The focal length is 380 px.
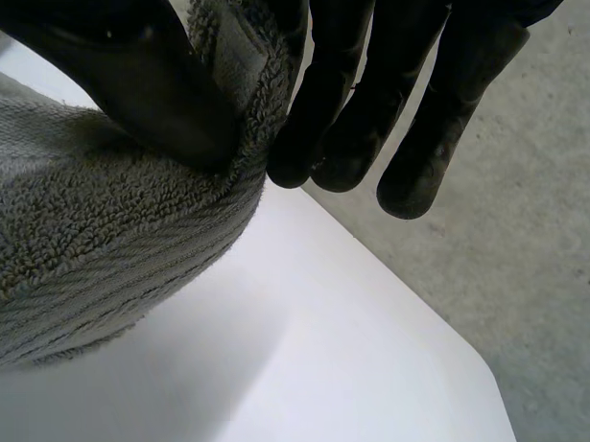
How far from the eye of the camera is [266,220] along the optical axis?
502 millimetres

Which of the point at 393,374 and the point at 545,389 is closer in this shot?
the point at 393,374

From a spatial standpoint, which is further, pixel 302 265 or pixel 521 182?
pixel 521 182

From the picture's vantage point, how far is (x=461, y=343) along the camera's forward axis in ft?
2.112

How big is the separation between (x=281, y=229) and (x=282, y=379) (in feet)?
0.834

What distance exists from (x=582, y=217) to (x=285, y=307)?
0.514m

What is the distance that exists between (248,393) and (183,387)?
0.047m

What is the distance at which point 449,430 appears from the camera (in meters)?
0.387

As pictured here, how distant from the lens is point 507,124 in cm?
59.0

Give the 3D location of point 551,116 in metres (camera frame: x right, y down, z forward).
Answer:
(0.387, -0.158, 0.572)

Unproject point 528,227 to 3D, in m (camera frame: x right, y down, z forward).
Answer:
(0.376, 0.011, 0.611)

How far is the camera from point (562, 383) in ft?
2.107

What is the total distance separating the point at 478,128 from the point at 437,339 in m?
0.337

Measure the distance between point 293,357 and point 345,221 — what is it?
1.361ft

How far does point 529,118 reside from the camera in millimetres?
580

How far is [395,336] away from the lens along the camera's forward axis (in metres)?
0.479

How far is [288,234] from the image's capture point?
0.512m

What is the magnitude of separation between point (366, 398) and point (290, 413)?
0.100m

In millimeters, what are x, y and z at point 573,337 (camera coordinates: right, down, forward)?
(457, 191, 623)

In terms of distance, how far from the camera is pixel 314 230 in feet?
1.927
